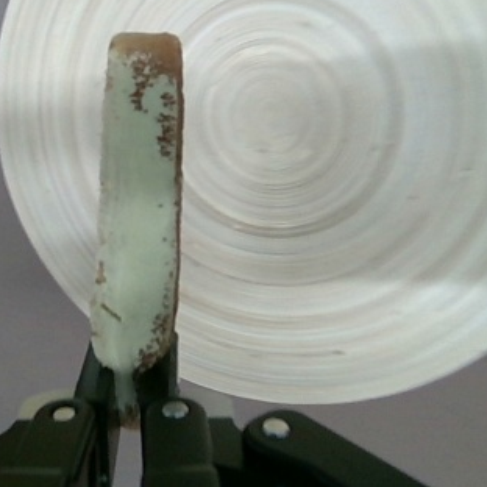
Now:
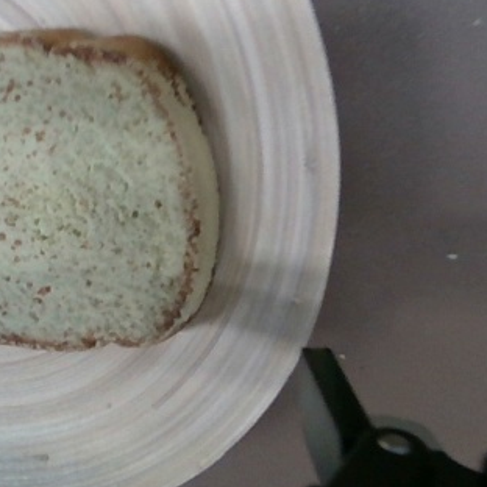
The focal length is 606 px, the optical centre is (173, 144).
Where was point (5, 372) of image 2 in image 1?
[305, 291]
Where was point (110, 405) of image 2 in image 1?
[397, 313]
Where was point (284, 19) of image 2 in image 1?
out of view
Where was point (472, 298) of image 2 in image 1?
out of view
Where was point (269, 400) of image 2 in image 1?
out of view
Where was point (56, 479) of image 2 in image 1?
[349, 371]
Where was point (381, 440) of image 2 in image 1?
on the gripper
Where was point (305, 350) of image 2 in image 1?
on the gripper
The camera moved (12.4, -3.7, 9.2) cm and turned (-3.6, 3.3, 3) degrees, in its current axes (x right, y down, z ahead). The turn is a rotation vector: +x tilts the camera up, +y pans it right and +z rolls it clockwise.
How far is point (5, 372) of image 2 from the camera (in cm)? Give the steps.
Same point in image 1: (305, 291)
Lens distortion: small
With the camera's turn undone = (305, 291) rotated by (3.6, -3.3, -3) degrees = (274, 244)
Parallax in x = 274 - 5 = 269 px
Pixels from centre = 274 - 173 = 101 px
Depth = (focal length × move right - pixels from centre × move ahead) / parallax = (606 × 12.4 - 101 × 9.2) / 269 = (7514.4 - 929.2) / 269 = 6585.2 / 269 = 24.5 cm
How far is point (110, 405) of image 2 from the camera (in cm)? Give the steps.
Same point in image 1: (397, 313)
Lens distortion: small
With the camera's turn undone = (397, 313) rotated by (3.6, -3.3, -3) degrees = (362, 259)
Parallax in x = 362 - 110 = 252 px
Pixels from centre = 362 - 173 = 189 px
Depth = (focal length × move right - pixels from centre × move ahead) / parallax = (606 × 12.4 - 189 × 9.2) / 252 = (7514.4 - 1738.8) / 252 = 5775.6 / 252 = 22.9 cm
